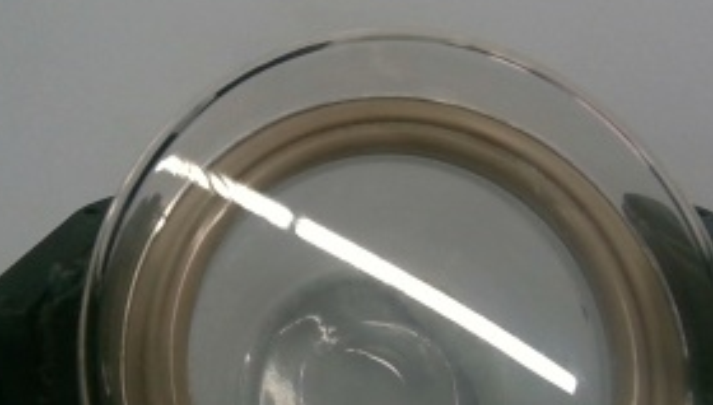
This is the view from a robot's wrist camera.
Pick the nearer of the spot at pixel (x=11, y=192) and the spot at pixel (x=403, y=14).
Answer:
The spot at pixel (x=11, y=192).
Based on this photo, what's the distance between the spot at pixel (x=403, y=14) and the spot at pixel (x=668, y=171) in cm?
Answer:
Approximately 11.9 cm.
Estimate how far the spot at pixel (x=709, y=108) lies from the spot at pixel (x=11, y=192) in the physical scene. I need it in cm.
Answer:
Approximately 26.2 cm.
What's the distance between the spot at pixel (x=108, y=120) and the spot at pixel (x=248, y=31) in cm?
Answer:
Approximately 6.7 cm.
